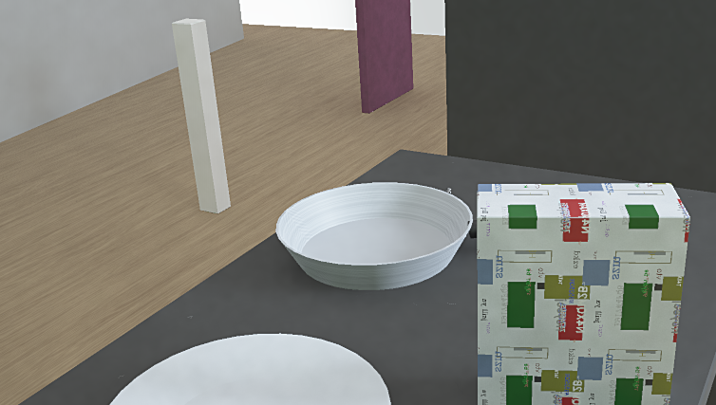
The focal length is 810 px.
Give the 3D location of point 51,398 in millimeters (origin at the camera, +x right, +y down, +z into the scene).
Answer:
(-290, 186, 768)

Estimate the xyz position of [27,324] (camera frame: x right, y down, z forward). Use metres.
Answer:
(-0.998, 0.369, 2.448)

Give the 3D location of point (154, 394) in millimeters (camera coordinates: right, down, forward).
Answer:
(-187, 176, 743)

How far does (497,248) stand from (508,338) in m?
0.081

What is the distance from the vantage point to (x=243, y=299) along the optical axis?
92.0 centimetres

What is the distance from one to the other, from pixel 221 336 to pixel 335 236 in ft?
0.809

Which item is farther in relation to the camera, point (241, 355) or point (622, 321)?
point (241, 355)

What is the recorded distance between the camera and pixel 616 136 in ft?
4.475

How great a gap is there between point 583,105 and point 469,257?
1.709 feet

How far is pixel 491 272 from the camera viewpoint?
634mm

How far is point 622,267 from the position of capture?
0.617 m

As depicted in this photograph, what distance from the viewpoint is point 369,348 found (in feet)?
2.664

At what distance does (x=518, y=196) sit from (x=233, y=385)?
324 millimetres

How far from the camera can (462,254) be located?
987mm

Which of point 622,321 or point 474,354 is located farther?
point 474,354

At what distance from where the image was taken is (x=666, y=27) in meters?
1.260

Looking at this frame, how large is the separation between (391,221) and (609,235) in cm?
49.3

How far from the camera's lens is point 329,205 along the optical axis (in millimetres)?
1081

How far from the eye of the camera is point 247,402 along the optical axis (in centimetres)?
73.7

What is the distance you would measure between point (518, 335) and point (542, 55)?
831 mm
